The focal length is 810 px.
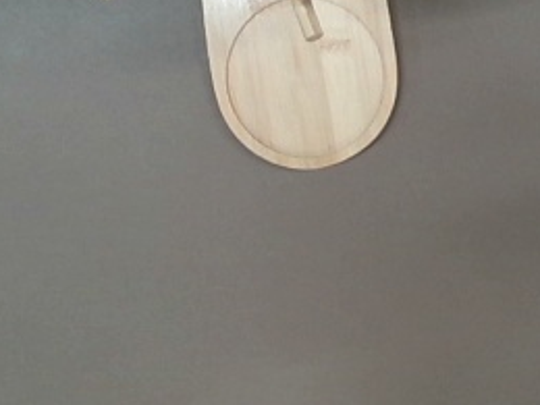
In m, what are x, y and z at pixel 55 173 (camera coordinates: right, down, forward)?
(-0.165, -0.024, 0.646)

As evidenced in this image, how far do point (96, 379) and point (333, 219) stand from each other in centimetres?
23.5

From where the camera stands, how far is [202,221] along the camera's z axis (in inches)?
25.19

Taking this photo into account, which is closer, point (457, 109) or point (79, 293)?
point (457, 109)

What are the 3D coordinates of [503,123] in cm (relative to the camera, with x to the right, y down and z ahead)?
(17.7, -6.0, 59.4)

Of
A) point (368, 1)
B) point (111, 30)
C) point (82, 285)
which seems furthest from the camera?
point (82, 285)

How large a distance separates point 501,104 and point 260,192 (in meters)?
0.196

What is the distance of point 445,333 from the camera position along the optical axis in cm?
63.4

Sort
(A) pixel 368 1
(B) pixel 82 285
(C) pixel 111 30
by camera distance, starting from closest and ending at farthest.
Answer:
1. (A) pixel 368 1
2. (C) pixel 111 30
3. (B) pixel 82 285

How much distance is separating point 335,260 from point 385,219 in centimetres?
5.1

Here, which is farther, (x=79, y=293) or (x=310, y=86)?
(x=79, y=293)

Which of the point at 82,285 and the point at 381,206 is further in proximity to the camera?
the point at 82,285

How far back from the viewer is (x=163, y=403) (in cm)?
67.7

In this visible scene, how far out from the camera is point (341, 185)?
62.0 centimetres

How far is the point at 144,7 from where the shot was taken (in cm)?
61.0

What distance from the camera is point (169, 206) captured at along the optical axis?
640 mm

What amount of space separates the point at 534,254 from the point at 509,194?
0.172 ft

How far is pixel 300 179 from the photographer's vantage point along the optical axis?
62.3 cm

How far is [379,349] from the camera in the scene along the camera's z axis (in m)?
0.644

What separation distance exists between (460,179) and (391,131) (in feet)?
0.211

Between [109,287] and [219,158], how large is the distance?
0.453 ft

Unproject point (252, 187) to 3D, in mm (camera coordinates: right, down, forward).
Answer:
(-12, -12, 629)

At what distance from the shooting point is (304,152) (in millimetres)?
608
